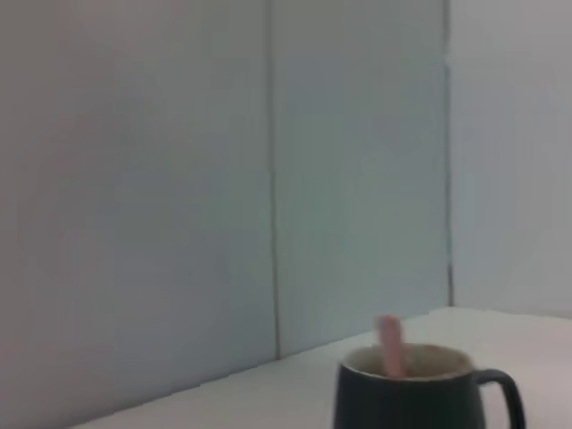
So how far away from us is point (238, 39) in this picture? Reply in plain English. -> Along the camera's viewing axis, point (238, 39) is 59.3 centimetres out.
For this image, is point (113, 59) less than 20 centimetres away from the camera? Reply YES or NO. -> NO.
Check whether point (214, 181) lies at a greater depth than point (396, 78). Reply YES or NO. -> NO.
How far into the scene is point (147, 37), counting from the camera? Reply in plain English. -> The range from the camera to point (147, 37) is 52.5 centimetres.
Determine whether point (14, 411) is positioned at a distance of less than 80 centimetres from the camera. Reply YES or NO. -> YES.
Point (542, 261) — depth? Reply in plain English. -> Point (542, 261) has a depth from the camera of 84.3 centimetres.
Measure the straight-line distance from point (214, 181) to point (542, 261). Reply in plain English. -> The real-world distance between point (214, 181) and point (542, 261) is approximately 55.2 centimetres.
